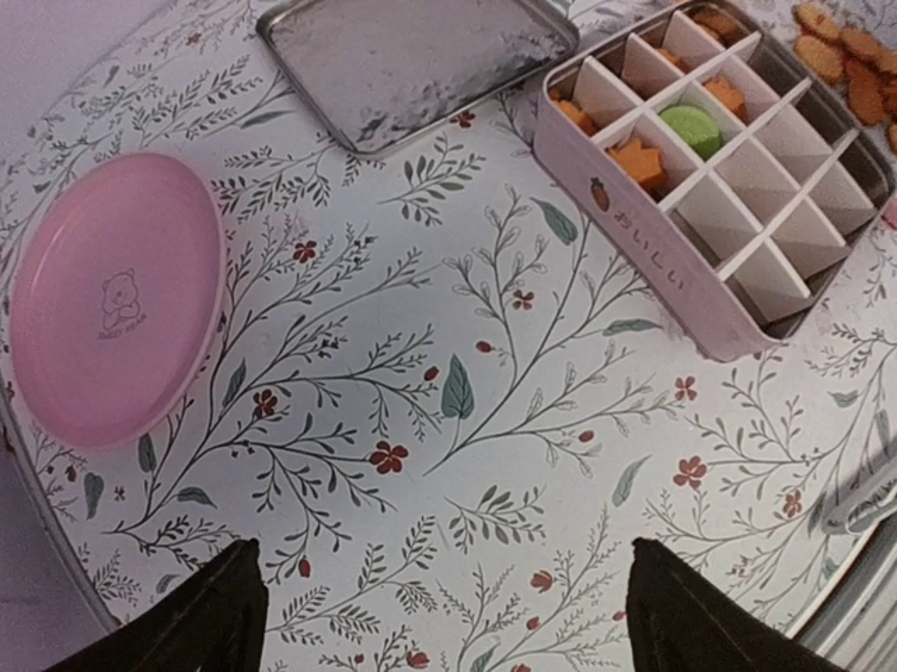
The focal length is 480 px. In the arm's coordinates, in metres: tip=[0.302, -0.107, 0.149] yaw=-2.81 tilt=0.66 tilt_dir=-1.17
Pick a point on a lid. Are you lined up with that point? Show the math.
Lid: pixel (384, 69)
Going straight down, the gripper lands at: (462, 489)
Offset right in the image ≈ -0.049 m
Offset up in the image ≈ 0.264 m
Image right, in the arm's axes = (cos(yaw), sin(yaw)) = (cos(-2.81), sin(-2.81)) = (-0.946, -0.326)
Image up, in the arm's axes = (-sin(yaw), cos(yaw)) = (0.326, -0.946)
Move = offset right × image right + offset up × image up = -0.049 × (-0.946, -0.326) + 0.264 × (0.326, -0.946) = (0.132, -0.234) m
New position = tip + move = (0.302, -0.107) + (0.132, -0.234) = (0.434, -0.341) m
Distance to move = √(0.132² + (-0.234)²) = 0.269 m
Lined up (within 0.02 m)? 0.269 ≥ 0.02, so no
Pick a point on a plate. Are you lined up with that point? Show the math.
Plate: pixel (119, 280)
Going straight down, the gripper lands at: (462, 489)
Offset right in the image ≈ -0.227 m
Offset up in the image ≈ 0.119 m
Image right, in the arm's axes = (cos(yaw), sin(yaw)) = (cos(-2.81), sin(-2.81)) = (-0.946, -0.326)
Image up, in the arm's axes = (-sin(yaw), cos(yaw)) = (0.326, -0.946)
Move = offset right × image right + offset up × image up = -0.227 × (-0.946, -0.326) + 0.119 × (0.326, -0.946) = (0.254, -0.039) m
New position = tip + move = (0.302, -0.107) + (0.254, -0.039) = (0.556, -0.146) m
Distance to move = √(0.254² + (-0.039)²) = 0.257 m
Lined up (within 0.02 m)? 0.257 ≥ 0.02, so no
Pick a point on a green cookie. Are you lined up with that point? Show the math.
Green cookie: pixel (693, 125)
Going straight down, the gripper lands at: (462, 489)
Offset right in the image ≈ 0.134 m
Offset up in the image ≈ 0.191 m
Image right, in the arm's axes = (cos(yaw), sin(yaw)) = (cos(-2.81), sin(-2.81)) = (-0.946, -0.326)
Image up, in the arm's axes = (-sin(yaw), cos(yaw)) = (0.326, -0.946)
Move = offset right × image right + offset up × image up = 0.134 × (-0.946, -0.326) + 0.191 × (0.326, -0.946) = (-0.064, -0.224) m
New position = tip + move = (0.302, -0.107) + (-0.064, -0.224) = (0.238, -0.331) m
Distance to move = √((-0.064)² + (-0.224)²) = 0.233 m
Lined up (within 0.02 m)? 0.233 ≥ 0.02, so no
